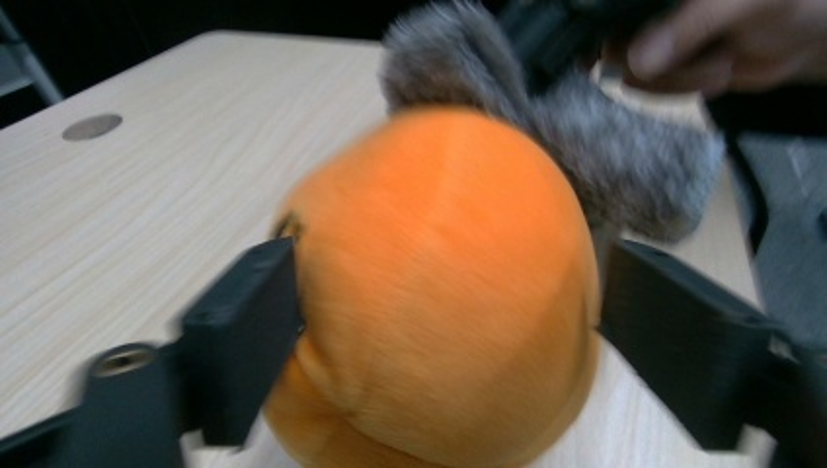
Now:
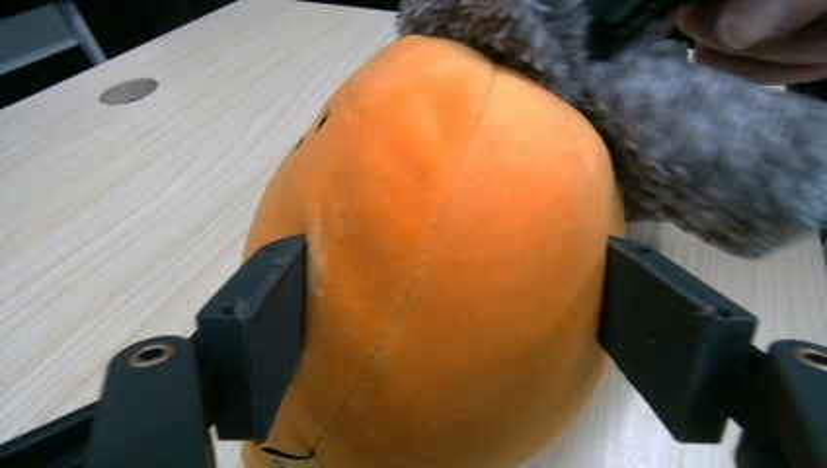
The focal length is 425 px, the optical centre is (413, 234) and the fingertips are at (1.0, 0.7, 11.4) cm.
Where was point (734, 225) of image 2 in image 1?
[646, 222]
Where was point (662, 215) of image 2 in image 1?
[600, 218]
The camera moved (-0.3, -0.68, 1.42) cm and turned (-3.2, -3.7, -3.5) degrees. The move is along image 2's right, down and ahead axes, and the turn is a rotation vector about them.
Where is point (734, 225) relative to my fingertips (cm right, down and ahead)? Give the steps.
Same point in image 1: (646, 222)
Lens distortion: small
Corrected for the turn = (646, 222) rotated by (3.2, 3.7, 3.5) degrees = (685, 213)
Parallax in x = 685 − 734 = -49 px
Pixels from centre = 685 − 413 = 272 px
Depth = (focal length × move right − pixels from centre × move ahead) / parallax = (425 × (-0.3) − 272 × 1.42) / (-49) = (-127.5 − 386.24) / (-49) = -513.74 / (-49) = 10.5 cm
Right of the camera = (x − centre x) × depth / focal length = (734 − 413) × 10.5 / 425 = 7.9 cm
Down from the camera = (y − centre y) × depth / focal length = (225 − 234) × 10.5 / 425 = -0.2 cm
Offset = (right, down, depth) − fingertips = (7.9, -0.2, 10.5) − (1.0, 0.7, 11.4) = (6.9, -0.9, -0.9) cm
If I closed now, would that point be between the fingertips? no
